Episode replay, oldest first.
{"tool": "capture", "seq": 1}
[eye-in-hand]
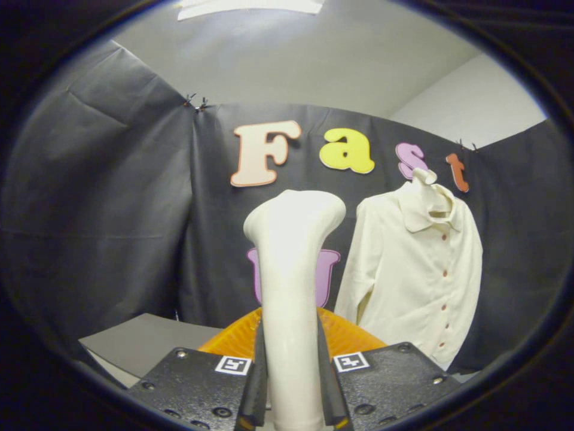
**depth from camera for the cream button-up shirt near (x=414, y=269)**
about 30.6 centimeters

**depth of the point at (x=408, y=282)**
about 29.7 centimeters

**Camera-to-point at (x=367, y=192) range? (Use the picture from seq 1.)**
about 71.5 centimeters

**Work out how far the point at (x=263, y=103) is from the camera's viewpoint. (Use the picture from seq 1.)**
about 78.8 centimeters

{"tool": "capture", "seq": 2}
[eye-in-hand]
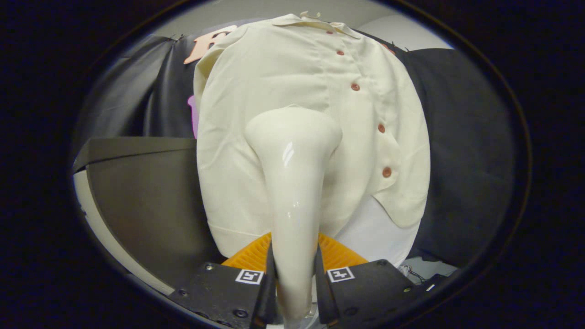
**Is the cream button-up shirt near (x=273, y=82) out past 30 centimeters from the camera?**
no

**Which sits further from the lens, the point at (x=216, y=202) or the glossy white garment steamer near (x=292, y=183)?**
the point at (x=216, y=202)

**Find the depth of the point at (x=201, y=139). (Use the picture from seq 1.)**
about 68.1 centimeters

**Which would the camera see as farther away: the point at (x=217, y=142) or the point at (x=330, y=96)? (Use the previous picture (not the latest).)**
the point at (x=330, y=96)

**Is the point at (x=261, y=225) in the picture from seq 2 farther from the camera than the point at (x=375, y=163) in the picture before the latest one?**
no

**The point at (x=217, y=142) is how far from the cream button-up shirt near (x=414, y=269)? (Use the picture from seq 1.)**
about 79.0 centimeters

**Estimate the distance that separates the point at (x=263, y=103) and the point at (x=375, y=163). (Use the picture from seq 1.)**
about 60.4 centimeters

